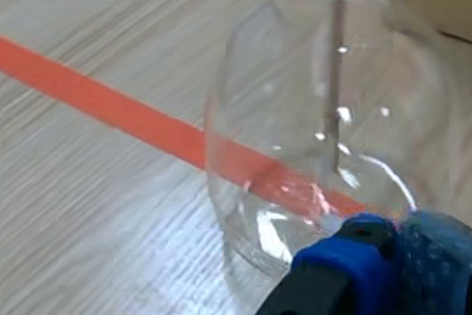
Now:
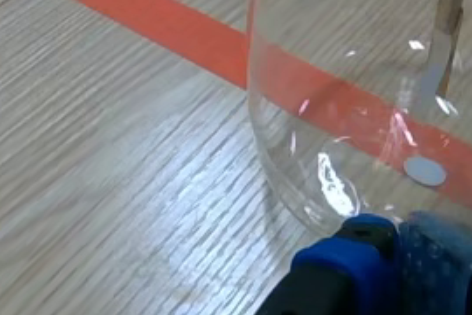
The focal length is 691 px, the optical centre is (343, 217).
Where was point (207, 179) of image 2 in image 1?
[183, 235]
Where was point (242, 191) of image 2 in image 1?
[207, 242]
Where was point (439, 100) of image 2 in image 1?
[344, 175]
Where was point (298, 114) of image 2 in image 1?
[245, 189]
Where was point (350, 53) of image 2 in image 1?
[277, 147]
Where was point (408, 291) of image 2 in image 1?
on the gripper
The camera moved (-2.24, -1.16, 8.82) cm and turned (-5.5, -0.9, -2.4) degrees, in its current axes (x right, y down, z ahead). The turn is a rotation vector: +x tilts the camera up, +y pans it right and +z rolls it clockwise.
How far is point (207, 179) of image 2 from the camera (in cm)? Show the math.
Same point in image 1: (183, 235)
Lens distortion: small
Without the rotation = (183, 235) rotated by (5.5, 0.9, 2.4) degrees = (195, 162)
Parallax in y = 162 - 179 = -17 px
Pixels from centre = 162 - 217 = -55 px
Depth = (focal length · move down - pixels from centre · move ahead) / parallax = (691 · (-1.16) - (-55) · 8.82) / (-17) = (-801.56 - (-485.1)) / (-17) = -316.46 / (-17) = 18.6 cm
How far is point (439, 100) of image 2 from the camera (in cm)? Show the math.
Same point in image 1: (344, 175)
Lens distortion: small
Without the rotation = (344, 175) rotated by (5.5, 0.9, 2.4) degrees = (358, 108)
Parallax in x = 358 - 439 = -81 px
Pixels from centre = 358 - 343 = 15 px
Depth = (focal length · move right - pixels from centre · move ahead) / parallax = (691 · (-2.24) - 15 · 8.82) / (-81) = (-1547.84 - 132.3) / (-81) = -1680.14 / (-81) = 20.7 cm
